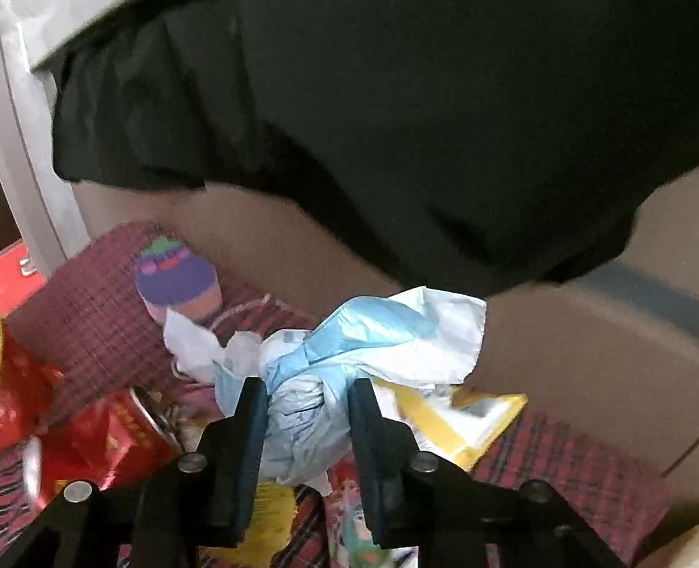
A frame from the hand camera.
| the spot at (233, 200) to the spot at (229, 98) depth separation | 0.109 m |
| proximity winner the spot at (171, 467) vs the spot at (595, 66) | The spot at (171, 467) |
| range to the spot at (456, 411) | 0.192 m |
| measured depth of the spot at (179, 60) | 0.221 m |
| depth at the spot at (48, 385) | 0.237 m |
